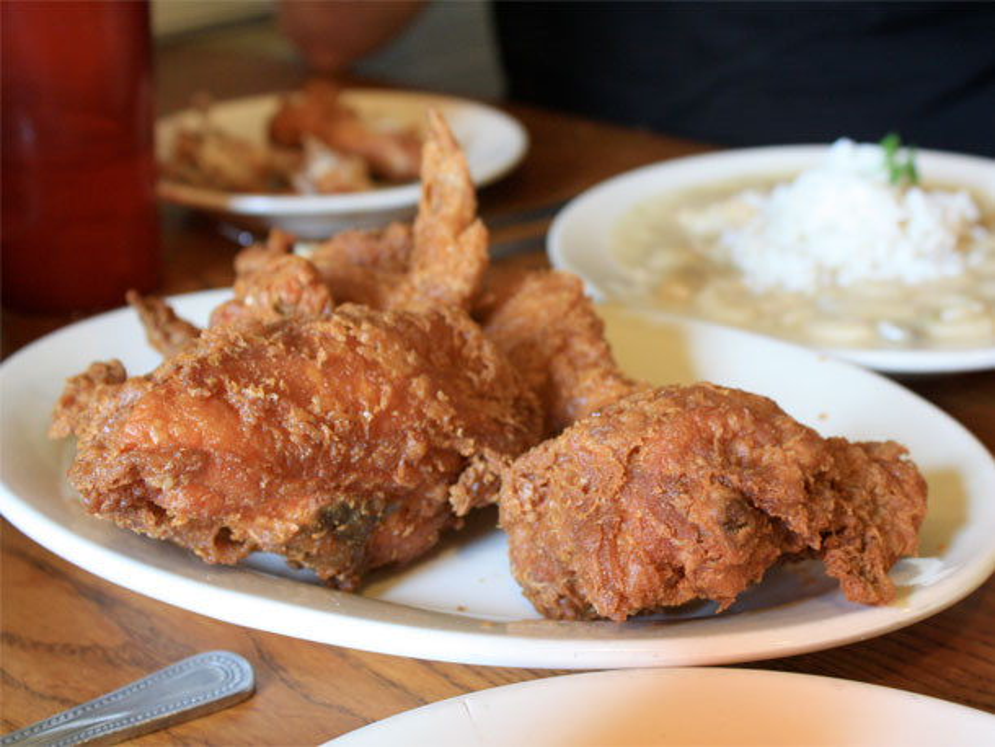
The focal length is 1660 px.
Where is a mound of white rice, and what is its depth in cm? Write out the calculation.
Position in the image: (842, 225)
Edges: (685, 229), (982, 229)
Apparent span = 982 - 685 = 297 px
Real span ~ 12.3 cm
Distance = focal length * real span / apparent span = 1660 * 12.3 / 297 = 68.7 cm
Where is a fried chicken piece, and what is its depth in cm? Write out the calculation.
Position in the image: (304, 439)
Edges: (75, 459), (539, 416)
Apparent span = sqrt((539 - 75)**2 + (459 - 416)**2) = 466 px
Real span ~ 13.8 cm
Distance = focal length * real span / apparent span = 1660 * 13.8 / 466 = 49.2 cm
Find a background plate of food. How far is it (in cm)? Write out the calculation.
Position in the image: (320, 154)
Edges: (160, 167), (526, 141)
Apparent span = sqrt((526 - 160)**2 + (167 - 141)**2) = 367 px
Real span ~ 18.3 cm
Distance = focal length * real span / apparent span = 1660 * 18.3 / 367 = 82.8 cm
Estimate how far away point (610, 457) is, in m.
0.48
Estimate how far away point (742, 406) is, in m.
0.49
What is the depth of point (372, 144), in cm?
84.1
